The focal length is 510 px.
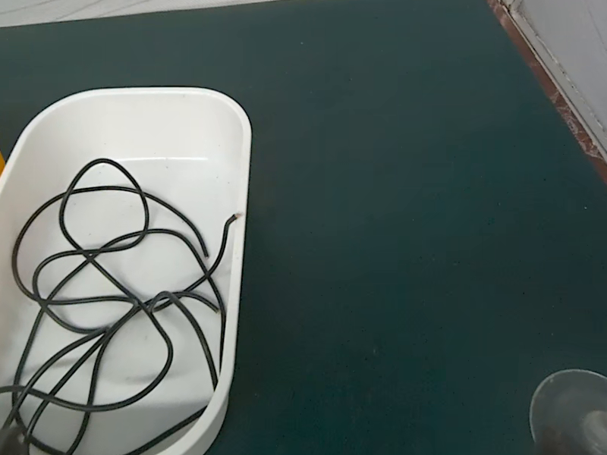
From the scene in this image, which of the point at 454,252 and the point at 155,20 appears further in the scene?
the point at 155,20

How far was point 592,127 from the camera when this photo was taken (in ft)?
1.528

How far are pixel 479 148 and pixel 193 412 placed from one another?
0.998 feet

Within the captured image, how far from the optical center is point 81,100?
1.251ft

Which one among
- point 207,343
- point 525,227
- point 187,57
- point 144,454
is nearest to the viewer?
point 144,454

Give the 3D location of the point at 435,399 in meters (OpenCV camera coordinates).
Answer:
(0.079, 0.094, 0.328)

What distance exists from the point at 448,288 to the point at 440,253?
0.027 meters

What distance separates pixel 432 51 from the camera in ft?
1.720

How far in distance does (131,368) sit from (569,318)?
288 mm

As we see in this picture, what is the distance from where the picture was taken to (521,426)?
323mm

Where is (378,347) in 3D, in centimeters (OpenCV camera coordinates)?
(4.8, 7.0, 34.5)

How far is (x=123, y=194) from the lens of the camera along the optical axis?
15.73 inches

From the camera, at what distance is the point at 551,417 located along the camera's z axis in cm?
32.3

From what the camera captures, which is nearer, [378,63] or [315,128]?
[315,128]

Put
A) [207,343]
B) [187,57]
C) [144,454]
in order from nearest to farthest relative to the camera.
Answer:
[144,454] < [207,343] < [187,57]

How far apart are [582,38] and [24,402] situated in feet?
1.736

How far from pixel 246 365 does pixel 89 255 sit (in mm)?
136

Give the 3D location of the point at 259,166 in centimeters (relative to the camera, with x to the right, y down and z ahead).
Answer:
(-3.7, -5.0, 42.6)

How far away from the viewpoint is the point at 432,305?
36.4cm

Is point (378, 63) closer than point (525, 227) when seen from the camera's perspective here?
No

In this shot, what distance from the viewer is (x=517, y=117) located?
0.470 meters

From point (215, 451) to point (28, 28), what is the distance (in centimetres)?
47.1

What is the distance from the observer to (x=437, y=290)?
37.0cm
